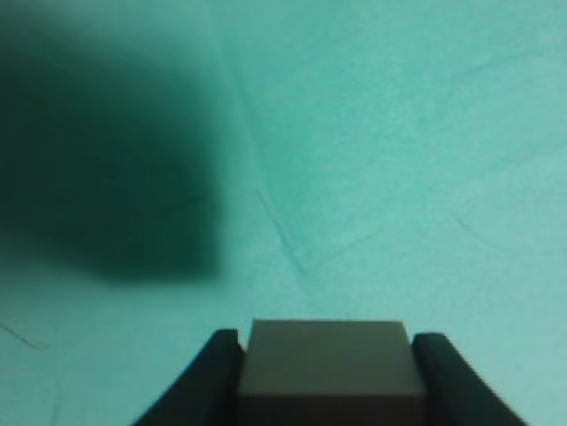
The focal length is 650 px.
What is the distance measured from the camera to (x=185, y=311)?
190 mm

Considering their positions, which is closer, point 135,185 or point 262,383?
point 262,383

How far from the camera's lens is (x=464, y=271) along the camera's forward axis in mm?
191

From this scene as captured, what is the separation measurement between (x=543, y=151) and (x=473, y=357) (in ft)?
0.214

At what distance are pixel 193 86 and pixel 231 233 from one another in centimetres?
4.3

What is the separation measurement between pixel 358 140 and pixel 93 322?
0.298ft

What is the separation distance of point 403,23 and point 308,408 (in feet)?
0.400

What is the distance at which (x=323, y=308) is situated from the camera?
0.628 feet

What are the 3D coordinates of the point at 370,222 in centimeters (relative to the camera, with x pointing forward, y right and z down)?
(18.9, 2.6, 0.3)

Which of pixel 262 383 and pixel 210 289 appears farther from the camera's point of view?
pixel 210 289

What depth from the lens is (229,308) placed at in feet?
0.625

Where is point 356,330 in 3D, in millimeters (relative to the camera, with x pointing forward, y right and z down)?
(121, 14, 22)

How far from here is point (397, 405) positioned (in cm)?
9.9

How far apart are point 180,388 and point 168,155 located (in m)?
0.100

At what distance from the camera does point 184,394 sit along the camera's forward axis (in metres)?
0.094

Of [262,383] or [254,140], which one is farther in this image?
[254,140]

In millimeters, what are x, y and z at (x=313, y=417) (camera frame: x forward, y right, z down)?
(99, 5, 31)

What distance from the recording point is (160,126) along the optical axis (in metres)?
0.183

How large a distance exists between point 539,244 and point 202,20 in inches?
4.65

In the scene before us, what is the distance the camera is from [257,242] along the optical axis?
0.188 m

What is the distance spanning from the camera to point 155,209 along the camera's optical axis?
18.6 cm
